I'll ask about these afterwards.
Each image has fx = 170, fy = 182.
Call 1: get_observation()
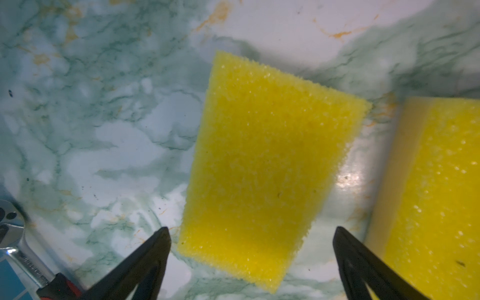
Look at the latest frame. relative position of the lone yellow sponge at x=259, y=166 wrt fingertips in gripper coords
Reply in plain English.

6 mm to the right, 39 mm up and 8 mm forward in the hand's frame.

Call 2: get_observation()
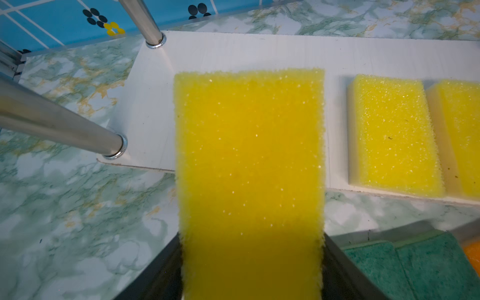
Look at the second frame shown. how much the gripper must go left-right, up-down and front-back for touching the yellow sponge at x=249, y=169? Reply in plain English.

Should be 1 mm to the right, 43 mm up and 0 mm forward.

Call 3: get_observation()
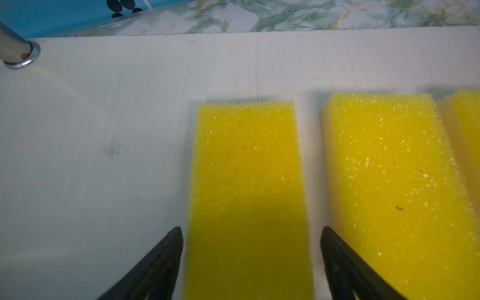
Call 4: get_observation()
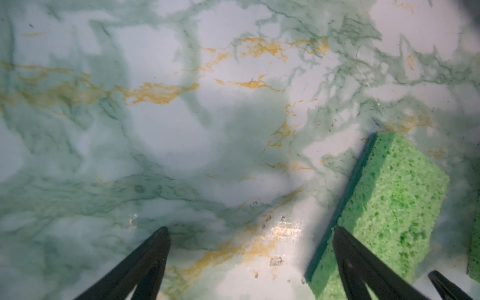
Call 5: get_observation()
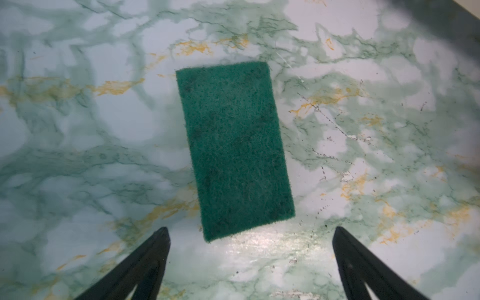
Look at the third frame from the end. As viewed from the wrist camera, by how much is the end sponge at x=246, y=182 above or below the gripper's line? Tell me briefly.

Around 25 mm up, I think.

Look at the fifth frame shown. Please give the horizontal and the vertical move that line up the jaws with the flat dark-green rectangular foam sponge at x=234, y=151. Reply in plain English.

11 mm to the left and 23 mm up, then it's aligned.

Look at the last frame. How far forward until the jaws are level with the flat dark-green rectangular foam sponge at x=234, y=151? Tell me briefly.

49 mm forward.

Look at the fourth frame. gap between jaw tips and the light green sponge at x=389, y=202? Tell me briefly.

The light green sponge at x=389, y=202 is 97 mm away.

